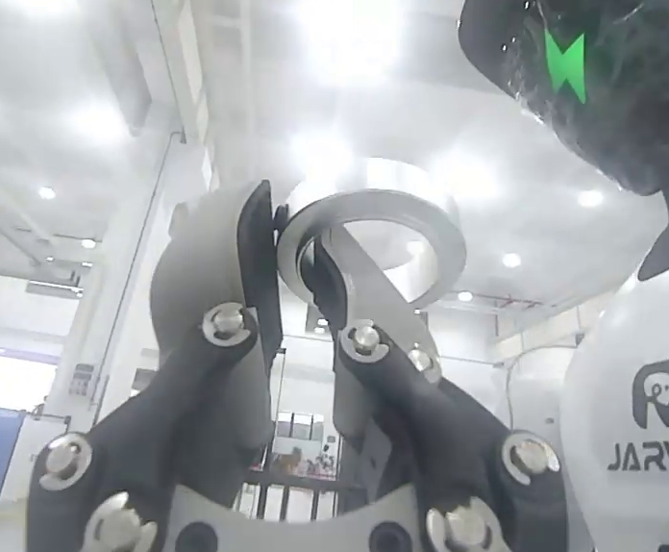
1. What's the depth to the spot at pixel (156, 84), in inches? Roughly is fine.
230 in
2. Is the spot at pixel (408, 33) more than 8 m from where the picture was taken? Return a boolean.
false
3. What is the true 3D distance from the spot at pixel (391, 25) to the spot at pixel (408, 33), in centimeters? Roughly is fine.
21 cm
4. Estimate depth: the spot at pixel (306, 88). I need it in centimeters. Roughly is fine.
609 cm
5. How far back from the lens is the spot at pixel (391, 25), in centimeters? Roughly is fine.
511 cm
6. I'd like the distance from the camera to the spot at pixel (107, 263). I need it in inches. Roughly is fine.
249 in
